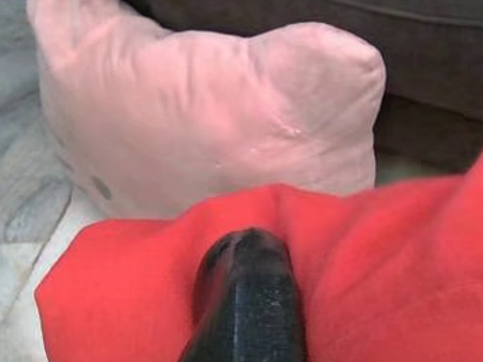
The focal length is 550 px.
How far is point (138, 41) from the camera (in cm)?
54.3
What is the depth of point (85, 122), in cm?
59.2
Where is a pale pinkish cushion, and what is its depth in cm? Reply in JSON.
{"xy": [181, 118], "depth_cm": 53.6}
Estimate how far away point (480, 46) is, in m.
0.47
